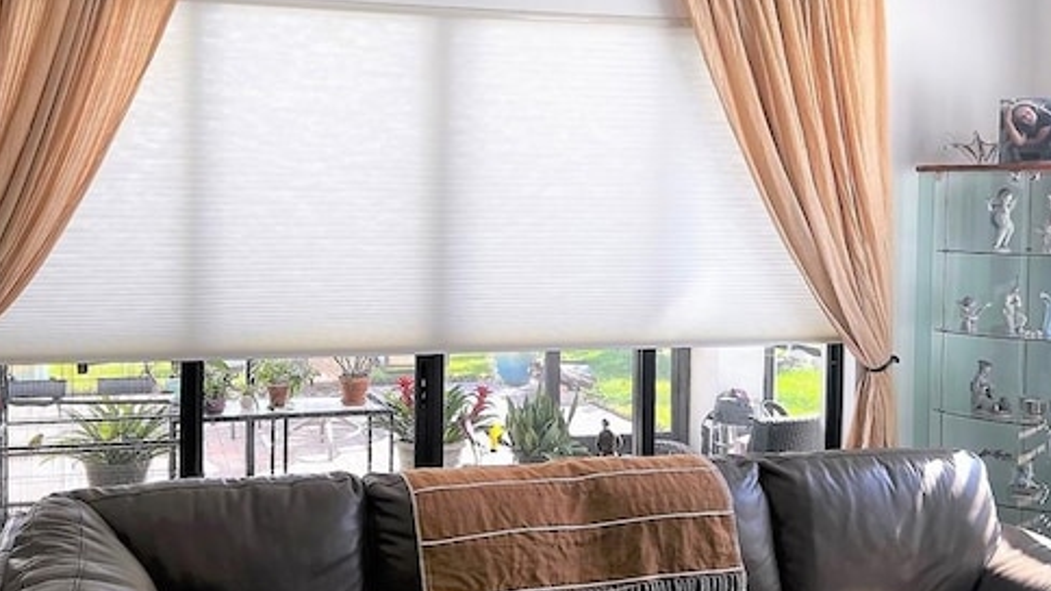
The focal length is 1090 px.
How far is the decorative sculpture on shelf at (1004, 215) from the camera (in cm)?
396.1
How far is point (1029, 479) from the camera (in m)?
3.97
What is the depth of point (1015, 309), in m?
3.98
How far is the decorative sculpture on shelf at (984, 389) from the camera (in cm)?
407.0
